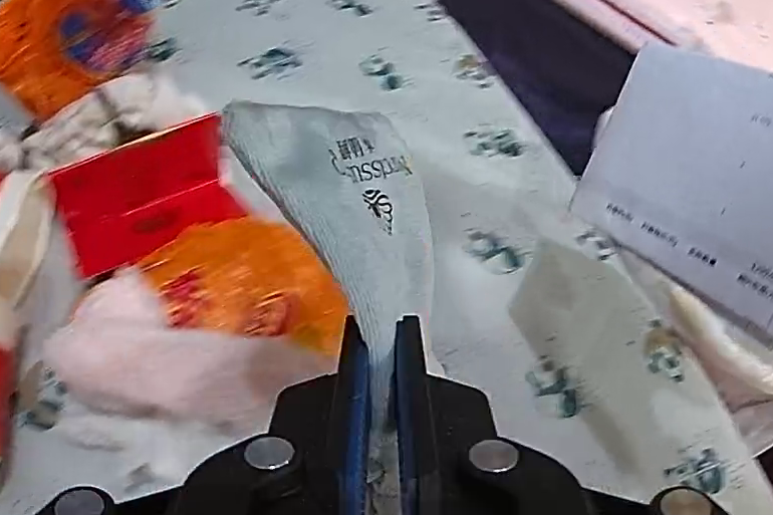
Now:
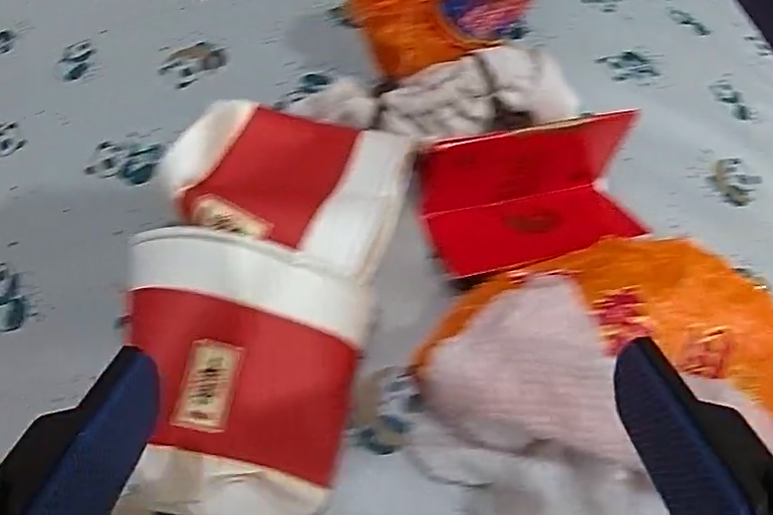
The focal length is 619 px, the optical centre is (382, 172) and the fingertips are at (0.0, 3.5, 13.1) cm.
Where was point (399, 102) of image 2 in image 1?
[37, 143]
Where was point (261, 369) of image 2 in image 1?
out of view
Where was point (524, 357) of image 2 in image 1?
[105, 336]
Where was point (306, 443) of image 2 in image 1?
out of view
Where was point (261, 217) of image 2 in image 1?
out of view
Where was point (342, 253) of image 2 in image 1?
out of view
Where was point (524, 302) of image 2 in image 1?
[107, 292]
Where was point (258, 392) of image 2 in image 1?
out of view
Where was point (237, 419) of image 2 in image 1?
out of view
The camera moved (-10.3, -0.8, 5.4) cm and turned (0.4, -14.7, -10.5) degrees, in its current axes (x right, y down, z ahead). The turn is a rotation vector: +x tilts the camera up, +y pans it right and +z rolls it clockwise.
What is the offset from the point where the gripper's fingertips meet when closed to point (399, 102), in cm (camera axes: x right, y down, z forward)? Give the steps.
In image 1: (37, 143)
Lens distortion: too large to triangulate
Depth ≈ 26.6 cm
Right of the camera = (x − centre x) × depth / focal length = (399 − 382) × 26.6 / 619 = 0.7 cm
Down from the camera = (y − centre y) × depth / focal length = (102 − 172) × 26.6 / 619 = -3.0 cm
From the fingertips = (right, down, depth) − fingertips = (0.7, -3.0, 26.6) − (0.0, 3.5, 13.1) = (0.7, -6.5, 13.5) cm
Between the fingers? no
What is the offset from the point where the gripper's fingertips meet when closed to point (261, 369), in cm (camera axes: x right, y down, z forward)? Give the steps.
In image 1: out of view, so can't triangulate
Depth ≈ 17.8 cm
Right of the camera ≈ -3.7 cm
Down from the camera ≈ 6.0 cm
From the fingertips = (right, down, depth) − fingertips = (-3.7, 6.0, 17.8) − (0.0, 3.5, 13.1) = (-3.7, 2.5, 4.7) cm
Between the fingers? no
